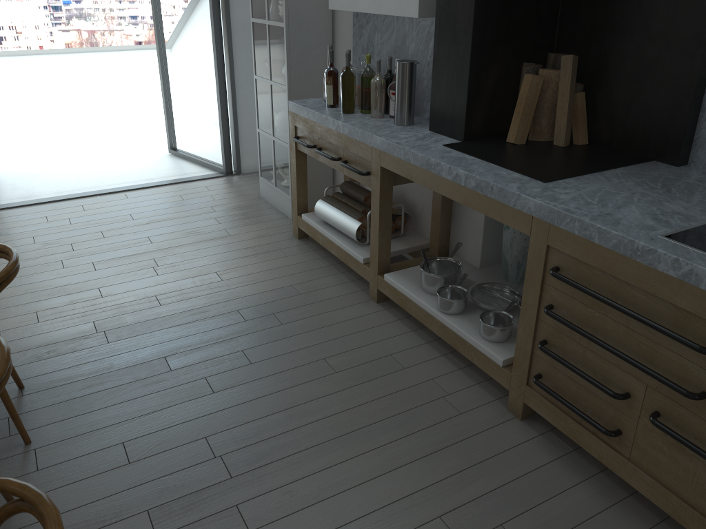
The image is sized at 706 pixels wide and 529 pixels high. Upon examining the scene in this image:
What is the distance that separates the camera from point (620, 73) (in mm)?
2809

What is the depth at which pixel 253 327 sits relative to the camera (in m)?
3.25

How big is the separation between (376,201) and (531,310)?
1164 millimetres

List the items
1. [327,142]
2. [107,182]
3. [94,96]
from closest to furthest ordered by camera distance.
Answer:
[327,142] → [107,182] → [94,96]

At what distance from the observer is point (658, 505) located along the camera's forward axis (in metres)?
2.04

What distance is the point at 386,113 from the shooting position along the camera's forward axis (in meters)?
3.62

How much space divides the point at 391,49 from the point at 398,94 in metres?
0.57

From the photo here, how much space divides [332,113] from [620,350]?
2199mm

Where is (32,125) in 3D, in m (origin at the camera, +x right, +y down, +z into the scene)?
(-3.98, -1.50, 7.58)

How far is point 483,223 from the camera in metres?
3.32

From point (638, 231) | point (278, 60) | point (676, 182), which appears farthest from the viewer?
point (278, 60)

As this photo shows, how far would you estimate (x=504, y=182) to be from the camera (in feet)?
8.01

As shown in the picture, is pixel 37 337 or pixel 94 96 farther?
pixel 94 96

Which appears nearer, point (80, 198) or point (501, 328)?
point (501, 328)

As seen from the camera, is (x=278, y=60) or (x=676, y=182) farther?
(x=278, y=60)

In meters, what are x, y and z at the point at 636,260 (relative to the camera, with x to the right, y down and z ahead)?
(0.89, 0.04, 1.93)

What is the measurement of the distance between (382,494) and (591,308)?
3.28 ft

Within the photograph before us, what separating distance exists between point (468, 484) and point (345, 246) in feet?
5.77

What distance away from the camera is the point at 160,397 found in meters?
2.71

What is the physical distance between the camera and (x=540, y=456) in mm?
2391

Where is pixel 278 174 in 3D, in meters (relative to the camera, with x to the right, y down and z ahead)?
(-2.55, -2.47, 21.05)

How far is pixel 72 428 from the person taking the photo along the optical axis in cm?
252

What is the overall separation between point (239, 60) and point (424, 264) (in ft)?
10.1
